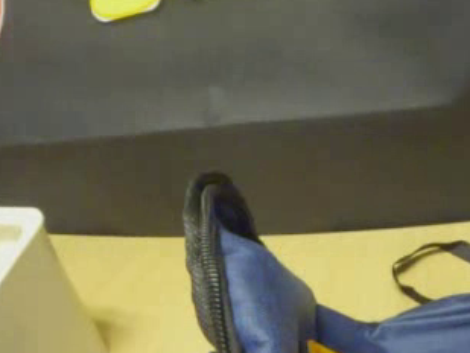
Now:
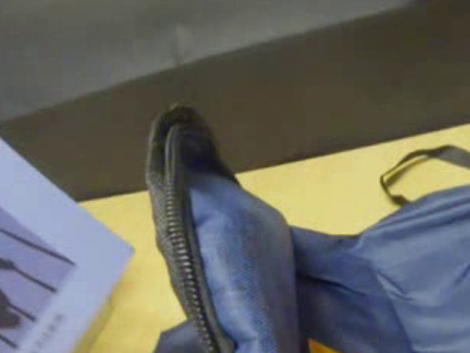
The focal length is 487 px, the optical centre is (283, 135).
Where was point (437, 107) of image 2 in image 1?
[456, 201]
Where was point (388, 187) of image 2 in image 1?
[398, 275]
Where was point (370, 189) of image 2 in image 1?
[382, 275]
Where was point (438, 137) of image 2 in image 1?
[453, 230]
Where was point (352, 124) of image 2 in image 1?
[373, 207]
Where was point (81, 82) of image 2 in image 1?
[104, 123]
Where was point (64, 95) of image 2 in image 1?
[85, 132]
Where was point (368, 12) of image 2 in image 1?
[407, 102]
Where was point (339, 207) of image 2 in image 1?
[345, 290]
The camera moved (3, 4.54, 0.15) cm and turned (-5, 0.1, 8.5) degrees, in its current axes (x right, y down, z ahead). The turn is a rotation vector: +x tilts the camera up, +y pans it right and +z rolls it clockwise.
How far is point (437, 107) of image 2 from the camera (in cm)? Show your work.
Match in image 1: (456, 201)
Lens distortion: too large to triangulate
Depth ≈ 55.7 cm
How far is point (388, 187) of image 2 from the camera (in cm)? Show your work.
Match in image 1: (398, 275)
Lens distortion: too large to triangulate
Depth ≈ 51.2 cm
